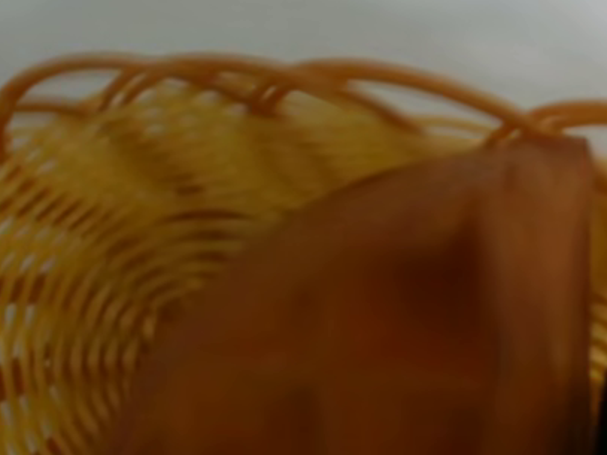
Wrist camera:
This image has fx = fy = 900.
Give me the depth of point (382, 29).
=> 17.8 centimeters
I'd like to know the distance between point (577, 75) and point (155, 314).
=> 9.7 centimeters
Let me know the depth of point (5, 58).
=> 18.9 centimeters
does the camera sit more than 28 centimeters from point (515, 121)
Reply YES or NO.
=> NO
